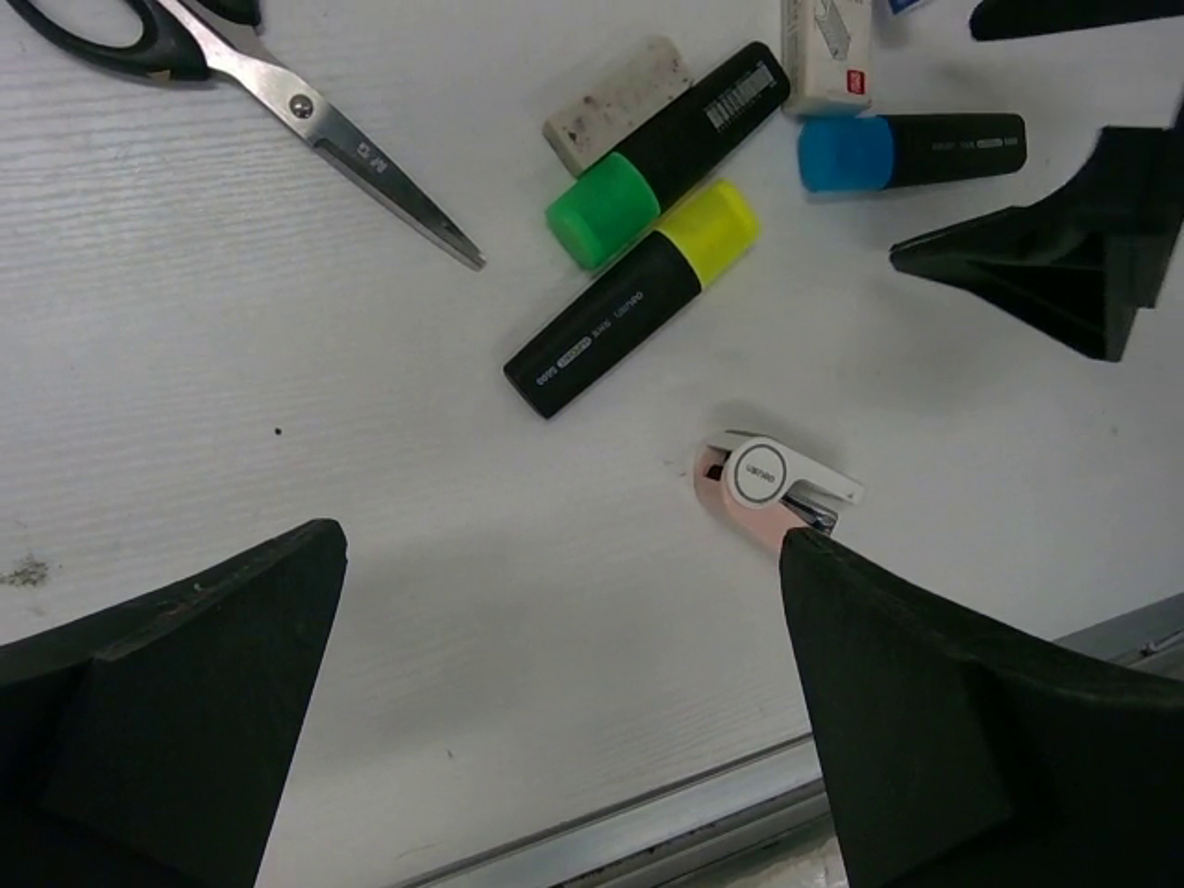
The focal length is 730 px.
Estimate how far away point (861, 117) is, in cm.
28.3
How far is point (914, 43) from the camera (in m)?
0.287
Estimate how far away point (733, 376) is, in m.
0.276
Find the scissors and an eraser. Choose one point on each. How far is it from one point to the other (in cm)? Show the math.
Scissors: pixel (191, 37), depth ≈ 20.7 cm
Eraser: pixel (618, 106), depth ≈ 24.2 cm
Difference in the image plane ≈ 12.5 cm
Depth difference = 24.2 − 20.7 = 3.5 cm
Distance = √(difference in the image plane² + depth difference²) = √(12.5² + 3.5²) = 13.0 cm
